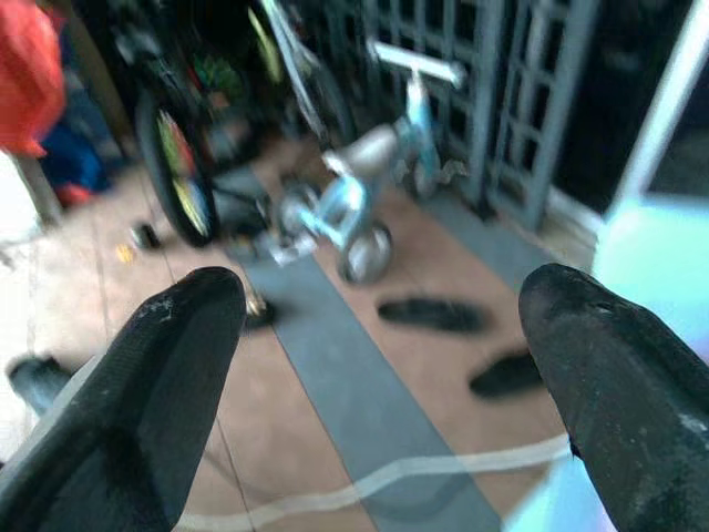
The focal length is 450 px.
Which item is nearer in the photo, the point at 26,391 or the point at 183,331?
the point at 183,331

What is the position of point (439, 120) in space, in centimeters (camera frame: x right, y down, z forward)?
(23.7, -40.2, 125.6)

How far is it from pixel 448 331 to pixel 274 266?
19.37 inches

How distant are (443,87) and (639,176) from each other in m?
0.519

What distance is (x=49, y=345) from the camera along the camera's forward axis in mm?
1104

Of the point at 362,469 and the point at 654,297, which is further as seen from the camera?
the point at 362,469

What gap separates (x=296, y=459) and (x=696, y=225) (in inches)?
29.87

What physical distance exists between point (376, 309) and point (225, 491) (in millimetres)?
489

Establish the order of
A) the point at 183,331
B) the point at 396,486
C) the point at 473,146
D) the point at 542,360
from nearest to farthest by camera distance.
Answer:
the point at 183,331 < the point at 542,360 < the point at 396,486 < the point at 473,146

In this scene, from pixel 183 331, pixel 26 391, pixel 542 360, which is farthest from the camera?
pixel 26 391

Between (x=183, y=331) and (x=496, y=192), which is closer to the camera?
(x=183, y=331)

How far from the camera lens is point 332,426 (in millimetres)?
897

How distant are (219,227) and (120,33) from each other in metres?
0.541

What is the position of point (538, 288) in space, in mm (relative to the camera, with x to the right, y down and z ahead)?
(39, 5, 94)

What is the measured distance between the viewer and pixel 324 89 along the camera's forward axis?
1.245 m

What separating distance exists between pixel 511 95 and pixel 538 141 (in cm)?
12.5

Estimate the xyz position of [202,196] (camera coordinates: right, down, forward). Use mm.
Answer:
(-411, -181, 1213)

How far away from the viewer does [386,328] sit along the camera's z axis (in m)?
1.030

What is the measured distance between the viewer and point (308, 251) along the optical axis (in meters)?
1.229

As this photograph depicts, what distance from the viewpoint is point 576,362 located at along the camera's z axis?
79 millimetres

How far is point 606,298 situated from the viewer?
0.077 m

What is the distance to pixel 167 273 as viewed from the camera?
1229 millimetres

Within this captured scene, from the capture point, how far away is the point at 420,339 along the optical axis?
3.278 feet
